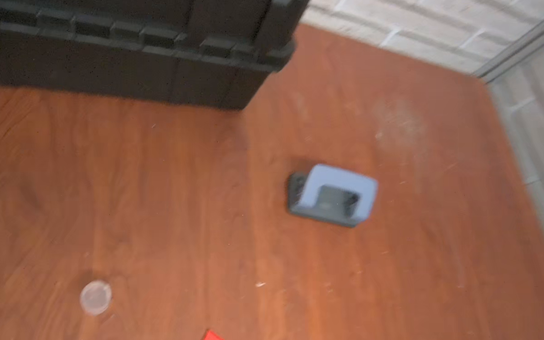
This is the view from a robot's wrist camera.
(1) Along the viewing direction, how far away is pixel (0, 250)?
A: 15.4 inches
B: 9.6 inches
C: 6.0 inches
Solution: B
(2) Who's farther from the camera here, pixel (27, 310) or pixel (262, 70)?
A: pixel (27, 310)
B: pixel (262, 70)
Solution: B
(3) Now find how far pixel (103, 254) is from pixel (262, 70).
A: 19.6 inches
B: 10.1 inches
Solution: B
(4) distance from camera to pixel (481, 295)?
A: 9.1 inches
B: 19.8 inches
Solution: B
(5) Find out if pixel (217, 184) is farther than 30 inches from the camera
A: Yes
B: No
Solution: B
